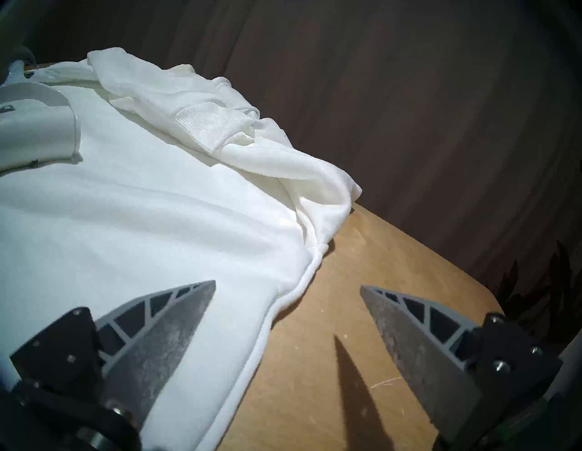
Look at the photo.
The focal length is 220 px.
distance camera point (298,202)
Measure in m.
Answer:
0.232 meters
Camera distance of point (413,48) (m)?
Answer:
0.685 meters
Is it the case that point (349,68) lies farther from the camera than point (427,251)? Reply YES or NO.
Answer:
YES
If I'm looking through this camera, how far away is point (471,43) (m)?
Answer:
0.590 meters
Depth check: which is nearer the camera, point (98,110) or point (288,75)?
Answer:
point (98,110)
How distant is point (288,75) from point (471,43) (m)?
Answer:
0.723 meters
